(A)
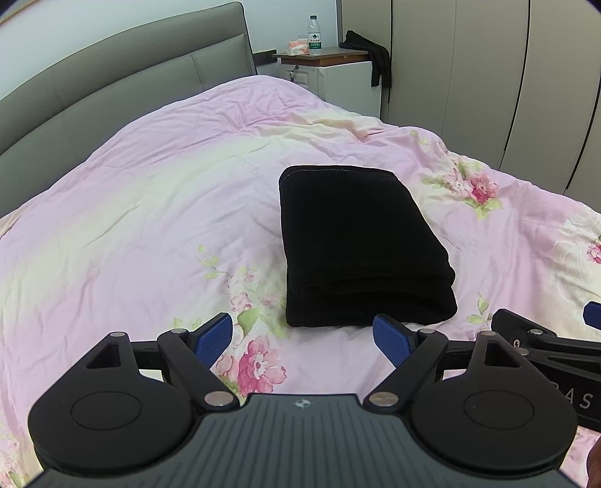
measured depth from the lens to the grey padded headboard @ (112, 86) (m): 0.870
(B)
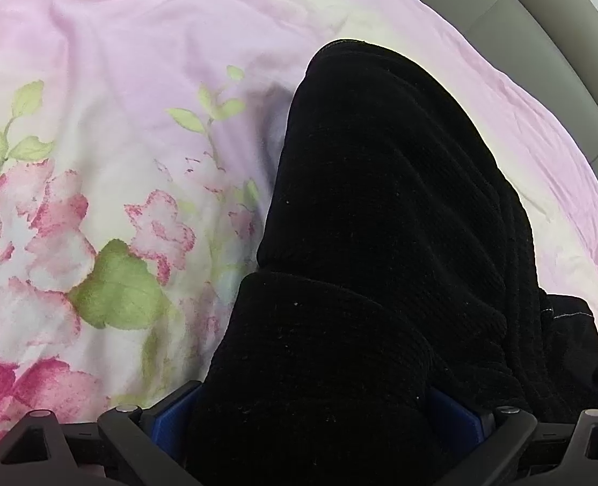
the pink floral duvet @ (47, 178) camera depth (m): 0.139
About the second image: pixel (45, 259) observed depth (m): 0.125
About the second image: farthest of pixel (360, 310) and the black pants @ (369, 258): black pants @ (369, 258)
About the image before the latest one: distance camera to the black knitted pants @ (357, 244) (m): 0.363
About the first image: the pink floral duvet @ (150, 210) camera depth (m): 0.600
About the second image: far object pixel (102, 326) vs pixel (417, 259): pixel (417, 259)
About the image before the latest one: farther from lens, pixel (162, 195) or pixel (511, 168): pixel (511, 168)
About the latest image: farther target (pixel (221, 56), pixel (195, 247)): pixel (221, 56)
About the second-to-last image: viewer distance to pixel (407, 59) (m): 1.392
